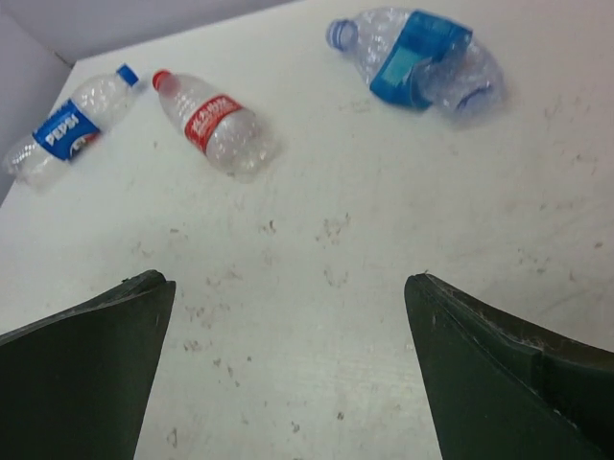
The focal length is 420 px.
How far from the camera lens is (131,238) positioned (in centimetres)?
49.2

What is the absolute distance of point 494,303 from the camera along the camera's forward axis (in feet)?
0.99

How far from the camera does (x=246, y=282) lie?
0.40 metres

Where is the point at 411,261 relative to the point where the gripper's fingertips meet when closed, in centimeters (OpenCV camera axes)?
(9.1, 0.7, 19.2)

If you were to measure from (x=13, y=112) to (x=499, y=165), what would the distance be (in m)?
0.78

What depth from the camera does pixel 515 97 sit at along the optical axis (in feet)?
1.22

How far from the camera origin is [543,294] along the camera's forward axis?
29.2cm

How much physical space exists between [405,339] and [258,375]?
12.6 cm

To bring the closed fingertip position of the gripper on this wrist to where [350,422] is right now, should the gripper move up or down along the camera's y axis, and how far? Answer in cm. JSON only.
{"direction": "down", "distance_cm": 12.3}

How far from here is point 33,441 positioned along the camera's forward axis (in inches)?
2.76

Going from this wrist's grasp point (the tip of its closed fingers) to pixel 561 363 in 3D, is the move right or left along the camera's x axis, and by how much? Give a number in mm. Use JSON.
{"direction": "right", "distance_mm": 49}

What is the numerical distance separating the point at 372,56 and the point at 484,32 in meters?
0.11

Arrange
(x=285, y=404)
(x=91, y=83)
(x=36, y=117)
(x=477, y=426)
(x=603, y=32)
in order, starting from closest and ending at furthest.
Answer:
(x=477, y=426) < (x=285, y=404) < (x=603, y=32) < (x=91, y=83) < (x=36, y=117)

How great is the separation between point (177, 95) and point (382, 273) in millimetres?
331

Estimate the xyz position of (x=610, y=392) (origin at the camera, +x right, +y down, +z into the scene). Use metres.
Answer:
(0.040, 0.022, 0.056)

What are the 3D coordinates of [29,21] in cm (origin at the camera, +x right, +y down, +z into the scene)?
(-49.0, -36.8, 71.3)

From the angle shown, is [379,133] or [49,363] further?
[379,133]

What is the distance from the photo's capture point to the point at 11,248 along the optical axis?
58.7cm

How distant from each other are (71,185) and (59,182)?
0.03 metres

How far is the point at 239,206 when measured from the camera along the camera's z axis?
44.4 centimetres

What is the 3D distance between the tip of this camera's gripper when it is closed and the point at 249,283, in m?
0.25

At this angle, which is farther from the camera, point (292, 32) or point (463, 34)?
point (292, 32)

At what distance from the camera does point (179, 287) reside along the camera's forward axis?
1.404 feet

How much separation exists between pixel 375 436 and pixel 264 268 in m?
0.17

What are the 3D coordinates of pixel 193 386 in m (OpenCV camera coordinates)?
(-0.102, 0.140, 0.369)

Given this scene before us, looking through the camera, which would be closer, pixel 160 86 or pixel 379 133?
pixel 379 133

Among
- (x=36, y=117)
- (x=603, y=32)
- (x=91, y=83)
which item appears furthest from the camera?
(x=36, y=117)
